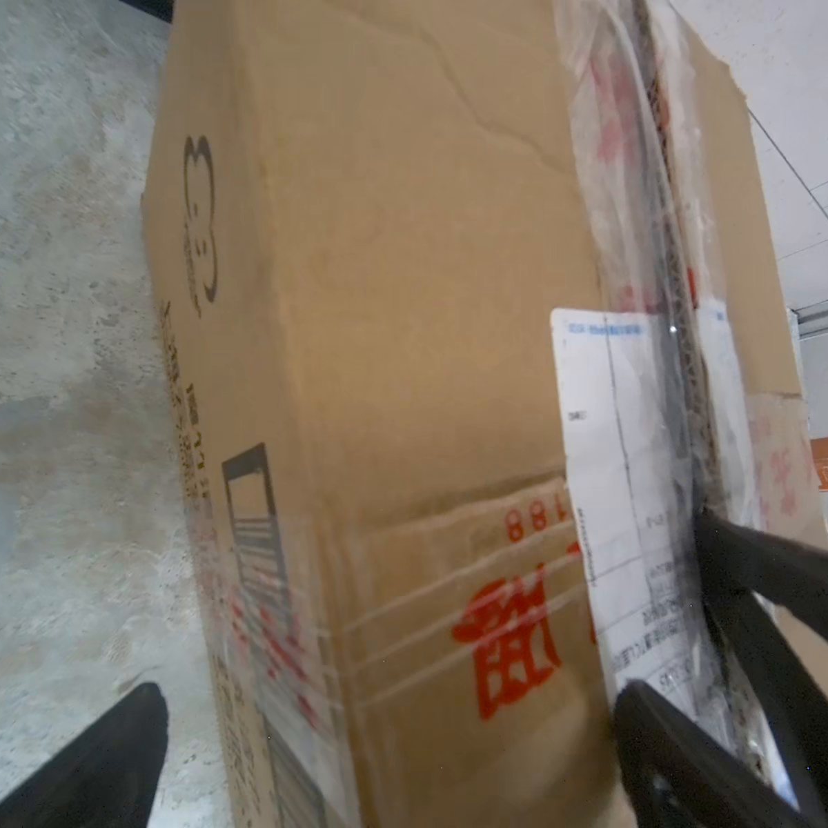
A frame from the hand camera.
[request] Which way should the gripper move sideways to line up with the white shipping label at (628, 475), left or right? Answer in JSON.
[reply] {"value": "right"}
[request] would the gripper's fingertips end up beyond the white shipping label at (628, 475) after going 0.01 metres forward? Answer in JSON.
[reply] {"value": false}
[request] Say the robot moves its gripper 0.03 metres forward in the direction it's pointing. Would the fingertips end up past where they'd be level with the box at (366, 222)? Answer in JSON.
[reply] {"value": true}
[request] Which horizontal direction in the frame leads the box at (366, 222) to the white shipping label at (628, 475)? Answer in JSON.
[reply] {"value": "right"}
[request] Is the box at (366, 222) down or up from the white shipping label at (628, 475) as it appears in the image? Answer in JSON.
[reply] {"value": "up"}
